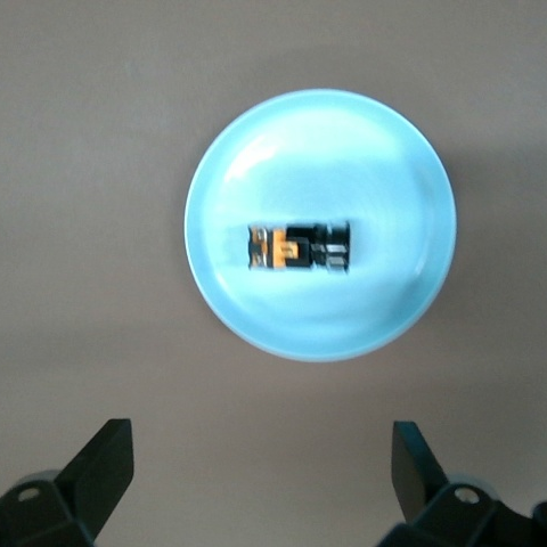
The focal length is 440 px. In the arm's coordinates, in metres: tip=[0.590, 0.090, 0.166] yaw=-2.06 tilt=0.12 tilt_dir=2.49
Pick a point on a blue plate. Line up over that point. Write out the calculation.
Blue plate: at (315, 154)
Spot straight below the gripper: (280, 314)
Gap right in the picture ≈ 0.027 m
Gap up in the picture ≈ 0.115 m
Picture right, in the arm's axes = (cos(yaw), sin(yaw)) = (cos(-2.06), sin(-2.06)) = (-0.470, -0.883)
Picture up, in the arm's axes = (-sin(yaw), cos(yaw)) = (0.883, -0.470)
Move = gap right × picture right + gap up × picture up = 0.027 × (-0.470, -0.883) + 0.115 × (0.883, -0.470) = (0.089, -0.078) m
Target = tip + move = (0.590, 0.090) + (0.089, -0.078) = (0.679, 0.012) m
Length of the move = √(0.089² + (-0.078)²) = 0.118 m
Lined up before the move (within 0.02 m)? 0.118 ≥ 0.02, so no
